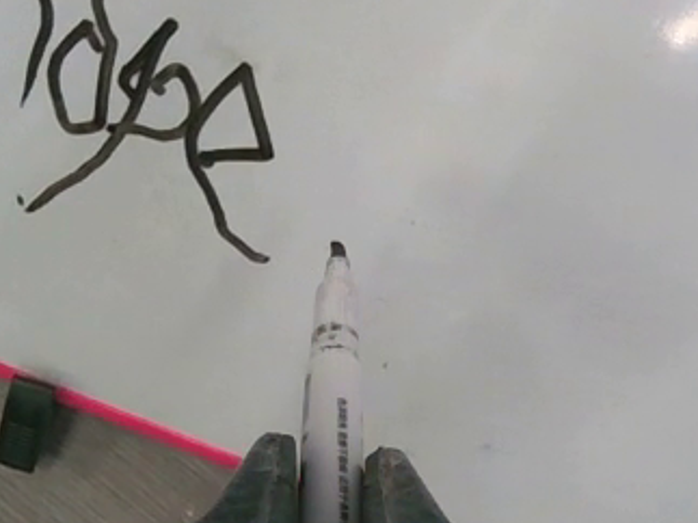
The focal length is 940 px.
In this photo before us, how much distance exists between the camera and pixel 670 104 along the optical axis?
8.63 inches

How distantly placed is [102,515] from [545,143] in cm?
19.2

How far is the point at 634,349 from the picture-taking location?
248mm

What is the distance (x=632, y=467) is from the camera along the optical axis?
26.5 cm

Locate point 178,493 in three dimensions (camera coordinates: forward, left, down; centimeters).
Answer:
(31.5, 5.8, 8.0)

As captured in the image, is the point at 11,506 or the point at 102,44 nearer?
the point at 102,44

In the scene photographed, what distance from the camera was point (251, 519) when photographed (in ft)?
0.35

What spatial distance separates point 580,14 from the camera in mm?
214

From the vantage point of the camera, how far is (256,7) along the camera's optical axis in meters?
0.23

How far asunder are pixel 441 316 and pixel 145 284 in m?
0.09

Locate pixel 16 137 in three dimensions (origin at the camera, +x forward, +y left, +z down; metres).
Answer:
(0.254, 0.089, -0.033)

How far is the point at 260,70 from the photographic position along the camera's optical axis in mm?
233

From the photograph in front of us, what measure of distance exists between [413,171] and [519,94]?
32mm

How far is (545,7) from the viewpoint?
0.21 metres

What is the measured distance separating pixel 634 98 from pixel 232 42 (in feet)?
0.31

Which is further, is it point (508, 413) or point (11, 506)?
point (11, 506)

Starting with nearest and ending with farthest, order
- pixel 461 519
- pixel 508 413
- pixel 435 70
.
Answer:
1. pixel 435 70
2. pixel 508 413
3. pixel 461 519

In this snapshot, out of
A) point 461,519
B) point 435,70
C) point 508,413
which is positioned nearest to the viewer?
point 435,70

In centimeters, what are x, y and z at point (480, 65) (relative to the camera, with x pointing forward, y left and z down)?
(22.3, -3.1, -4.5)

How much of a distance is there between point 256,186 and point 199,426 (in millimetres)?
85

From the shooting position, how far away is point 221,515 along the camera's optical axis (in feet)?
0.36

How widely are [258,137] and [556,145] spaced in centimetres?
7.4
